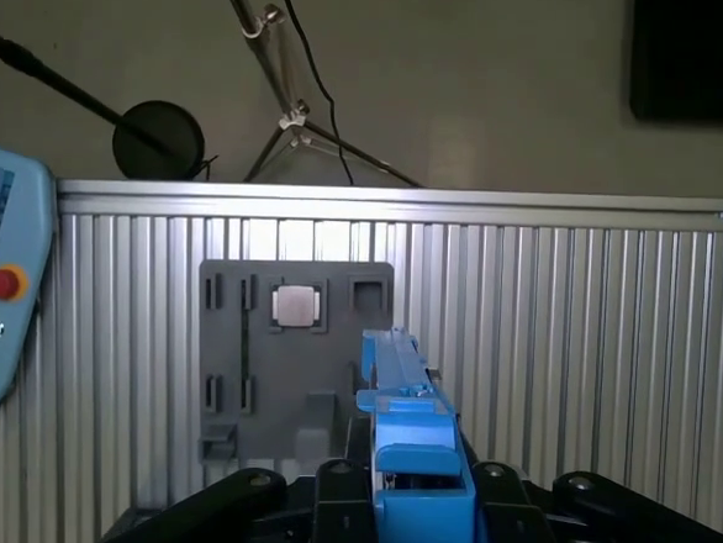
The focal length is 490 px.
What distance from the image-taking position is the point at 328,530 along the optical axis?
0.288 feet

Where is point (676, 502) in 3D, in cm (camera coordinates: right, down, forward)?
(36.3, 26.6, 55.2)

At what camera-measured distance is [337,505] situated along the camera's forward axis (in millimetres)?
97

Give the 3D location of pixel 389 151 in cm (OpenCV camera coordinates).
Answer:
(7.4, -32.3, 132.3)

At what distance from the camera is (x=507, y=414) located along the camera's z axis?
0.54 meters

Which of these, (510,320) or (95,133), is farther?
(95,133)

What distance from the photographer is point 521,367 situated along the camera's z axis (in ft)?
1.77

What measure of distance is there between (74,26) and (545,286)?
138.1cm

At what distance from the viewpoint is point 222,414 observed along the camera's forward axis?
1.691 feet

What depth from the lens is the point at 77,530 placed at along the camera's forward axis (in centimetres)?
51.7

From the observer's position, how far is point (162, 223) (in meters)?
0.52

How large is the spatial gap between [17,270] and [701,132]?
5.268 ft

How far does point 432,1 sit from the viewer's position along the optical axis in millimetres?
1345

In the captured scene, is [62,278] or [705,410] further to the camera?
[705,410]

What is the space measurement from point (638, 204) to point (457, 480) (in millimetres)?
528

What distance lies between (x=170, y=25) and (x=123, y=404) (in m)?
1.14

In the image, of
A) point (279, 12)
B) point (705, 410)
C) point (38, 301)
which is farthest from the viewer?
point (279, 12)

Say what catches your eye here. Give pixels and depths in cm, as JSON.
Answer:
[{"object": "disk", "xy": [297, 306], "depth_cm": 51.0}]
